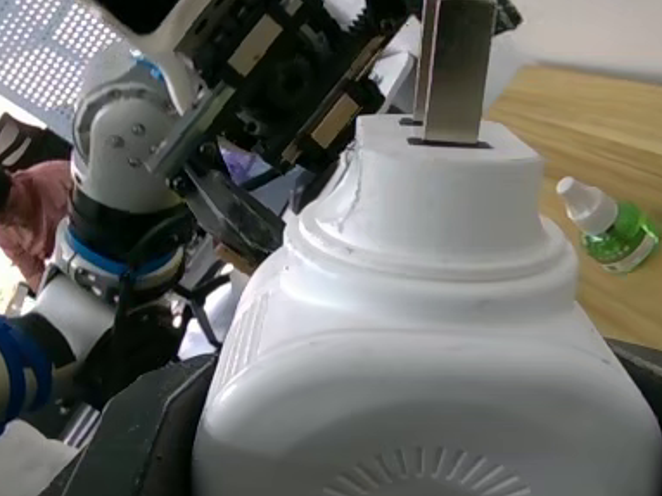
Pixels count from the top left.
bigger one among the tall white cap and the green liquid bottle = green liquid bottle
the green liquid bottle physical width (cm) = 3
